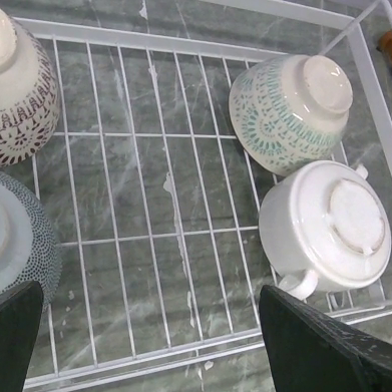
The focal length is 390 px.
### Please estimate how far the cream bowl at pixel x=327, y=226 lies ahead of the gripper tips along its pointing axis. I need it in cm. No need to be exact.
12

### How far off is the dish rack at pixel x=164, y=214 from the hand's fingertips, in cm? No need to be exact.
21

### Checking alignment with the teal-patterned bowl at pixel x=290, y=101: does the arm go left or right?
right

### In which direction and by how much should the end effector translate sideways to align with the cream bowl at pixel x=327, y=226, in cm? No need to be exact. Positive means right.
13

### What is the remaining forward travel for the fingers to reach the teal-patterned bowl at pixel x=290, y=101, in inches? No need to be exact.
8

